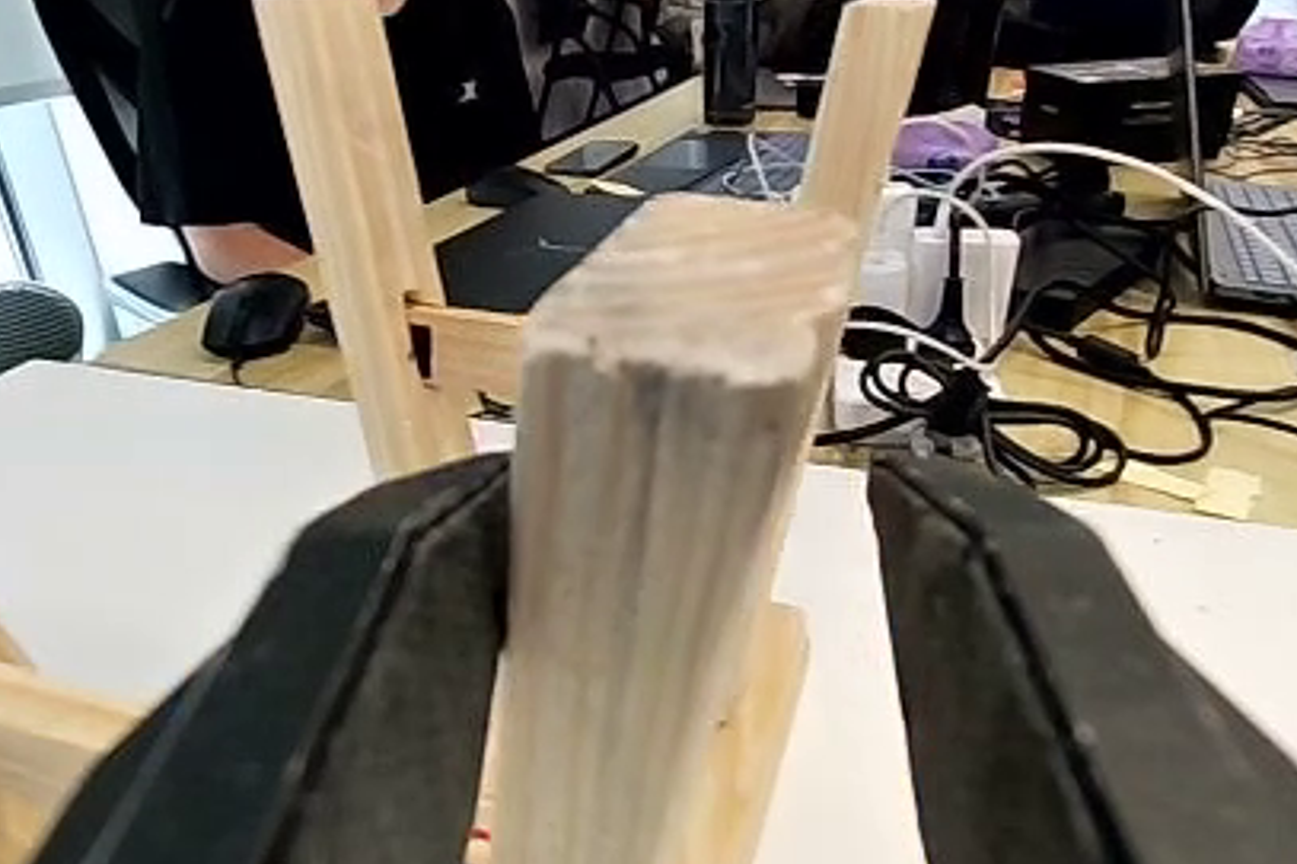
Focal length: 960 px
Input: If a curtain were drawn across the photo starting from the right edge, would the mouse be hidden before the centre is?
Output: no
Input: To get the mouse centred in the shot as soon as possible, should the camera turn left or right?
Output: left
